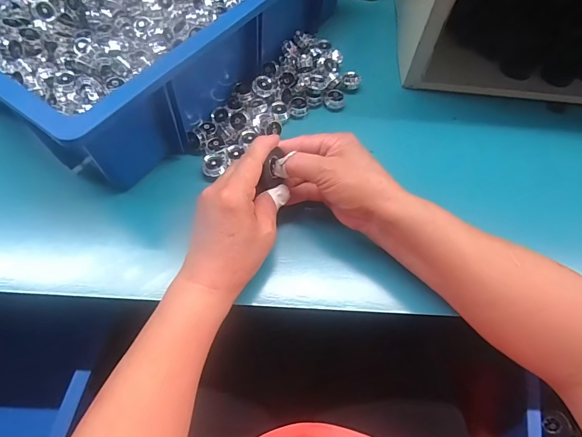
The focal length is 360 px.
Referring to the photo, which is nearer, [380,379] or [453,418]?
[453,418]

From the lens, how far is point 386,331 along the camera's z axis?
1.754 ft

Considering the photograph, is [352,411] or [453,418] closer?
[453,418]

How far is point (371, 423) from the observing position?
0.468 metres

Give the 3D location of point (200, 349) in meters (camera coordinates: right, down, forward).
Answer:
(-0.069, 0.100, 0.275)

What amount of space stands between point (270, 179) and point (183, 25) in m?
0.244

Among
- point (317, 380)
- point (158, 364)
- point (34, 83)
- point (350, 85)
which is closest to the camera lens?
point (158, 364)

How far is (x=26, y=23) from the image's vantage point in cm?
43.1

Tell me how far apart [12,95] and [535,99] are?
1.901 ft

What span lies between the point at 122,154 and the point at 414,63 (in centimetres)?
35.4

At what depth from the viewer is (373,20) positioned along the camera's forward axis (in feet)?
1.928

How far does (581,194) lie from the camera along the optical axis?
0.879 metres

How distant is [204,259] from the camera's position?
27.9 cm

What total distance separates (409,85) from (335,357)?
39.1 centimetres

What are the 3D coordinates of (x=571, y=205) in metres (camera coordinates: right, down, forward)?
(0.760, -0.035, 0.975)

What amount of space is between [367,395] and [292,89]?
42.7cm

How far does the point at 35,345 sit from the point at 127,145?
1.233 feet

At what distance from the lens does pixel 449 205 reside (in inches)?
38.85

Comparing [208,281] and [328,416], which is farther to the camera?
[328,416]

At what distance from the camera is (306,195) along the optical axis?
0.359m

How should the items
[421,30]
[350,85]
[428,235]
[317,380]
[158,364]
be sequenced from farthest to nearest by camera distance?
1. [317,380]
2. [350,85]
3. [421,30]
4. [428,235]
5. [158,364]

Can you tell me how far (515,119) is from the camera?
0.585 m

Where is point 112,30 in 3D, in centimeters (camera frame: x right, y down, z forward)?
(-23.4, -24.6, 47.0)
